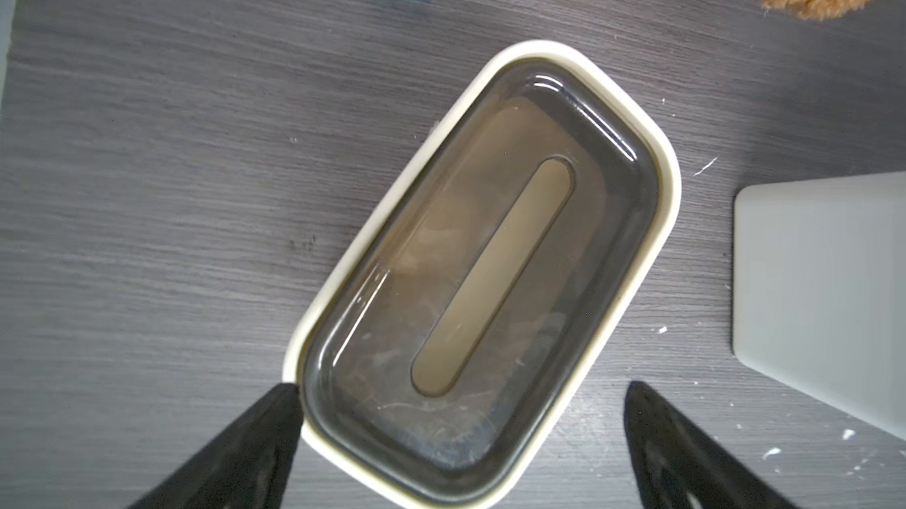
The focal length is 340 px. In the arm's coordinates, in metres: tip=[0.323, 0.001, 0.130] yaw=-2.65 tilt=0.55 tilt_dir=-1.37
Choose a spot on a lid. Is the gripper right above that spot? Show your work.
Lid: at (457, 326)
Spot straight below the gripper: (423, 311)
Error right in the picture ≈ 0.022 m
Error up in the picture ≈ -0.010 m
Picture right, in the arm's axes = (cos(yaw), sin(yaw)) = (cos(-2.65), sin(-2.65)) = (-0.882, -0.472)
Picture up, in the arm's axes = (-sin(yaw), cos(yaw)) = (0.472, -0.882)
Move = error right · picture right + error up · picture up = 0.022 · (-0.882, -0.472) + (-0.010) · (0.472, -0.882) = (-0.024, -0.002) m
Goal = tip + move = (0.323, 0.001) + (-0.024, -0.002) = (0.299, -0.001) m
Length of the move = √((-0.024)² + (-0.002)²) = 0.024 m
Lined up (within 0.02 m)? 0.024 ≥ 0.02, so no
